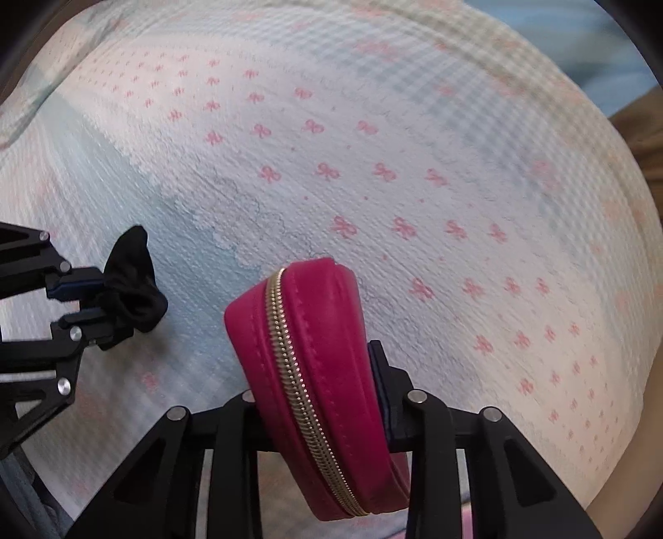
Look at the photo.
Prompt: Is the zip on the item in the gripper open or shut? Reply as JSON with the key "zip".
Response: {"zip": "shut"}

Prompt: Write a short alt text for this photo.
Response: Gripper holding an item above patterned fabric

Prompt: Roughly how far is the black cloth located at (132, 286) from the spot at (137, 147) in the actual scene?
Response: 14.0 centimetres

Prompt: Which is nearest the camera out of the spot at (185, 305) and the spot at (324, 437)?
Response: the spot at (324, 437)

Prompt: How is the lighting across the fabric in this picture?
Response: The fabric is fairly softly lit, with the upper middle looking brighter and the lower left more shaded.

